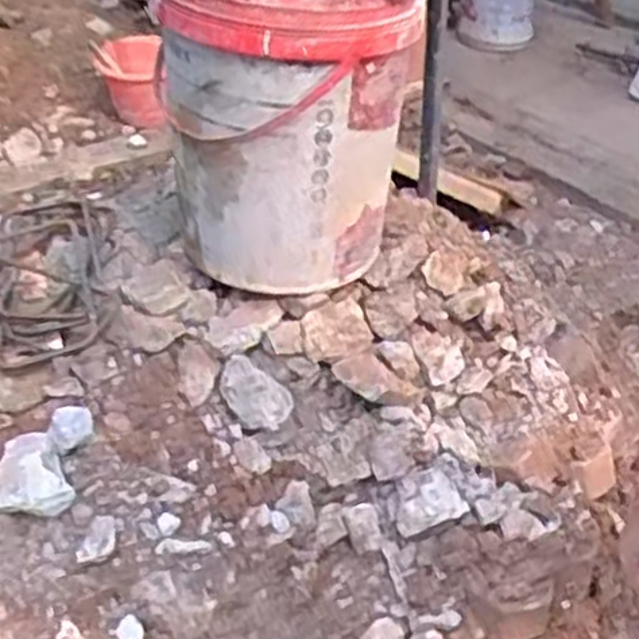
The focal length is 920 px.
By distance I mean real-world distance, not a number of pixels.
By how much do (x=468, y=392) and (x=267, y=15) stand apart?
1.877 feet

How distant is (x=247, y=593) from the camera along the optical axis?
1.024 m

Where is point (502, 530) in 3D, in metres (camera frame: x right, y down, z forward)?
(0.222, 0.257, 1.098)

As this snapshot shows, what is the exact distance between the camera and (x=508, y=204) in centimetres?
253.4

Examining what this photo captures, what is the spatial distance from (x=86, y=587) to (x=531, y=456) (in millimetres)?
565

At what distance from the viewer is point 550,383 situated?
1.240 meters

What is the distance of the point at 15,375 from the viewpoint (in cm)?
109.4

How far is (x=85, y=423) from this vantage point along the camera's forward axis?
1.043m

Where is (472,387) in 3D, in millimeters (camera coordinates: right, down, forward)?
(213, 95, 1263)

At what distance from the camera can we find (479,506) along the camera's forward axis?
1.136 m

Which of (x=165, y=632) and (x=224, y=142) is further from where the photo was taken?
(x=224, y=142)

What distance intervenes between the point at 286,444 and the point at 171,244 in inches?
13.47

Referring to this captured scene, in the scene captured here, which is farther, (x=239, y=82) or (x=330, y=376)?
(x=330, y=376)

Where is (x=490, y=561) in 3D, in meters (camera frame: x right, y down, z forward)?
(0.203, 0.289, 1.079)

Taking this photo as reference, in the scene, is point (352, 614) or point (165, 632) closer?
point (165, 632)

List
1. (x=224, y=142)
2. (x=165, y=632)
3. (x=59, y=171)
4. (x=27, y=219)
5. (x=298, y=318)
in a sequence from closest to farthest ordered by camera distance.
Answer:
(x=165, y=632), (x=224, y=142), (x=298, y=318), (x=27, y=219), (x=59, y=171)

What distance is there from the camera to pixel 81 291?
3.937 feet

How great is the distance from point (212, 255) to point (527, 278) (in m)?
0.474

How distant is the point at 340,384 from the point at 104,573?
0.394 meters

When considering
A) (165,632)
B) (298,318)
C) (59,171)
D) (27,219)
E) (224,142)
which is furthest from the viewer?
(59,171)

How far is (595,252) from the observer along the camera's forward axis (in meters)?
2.461

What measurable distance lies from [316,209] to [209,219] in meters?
0.133

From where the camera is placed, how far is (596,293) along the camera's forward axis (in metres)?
2.287
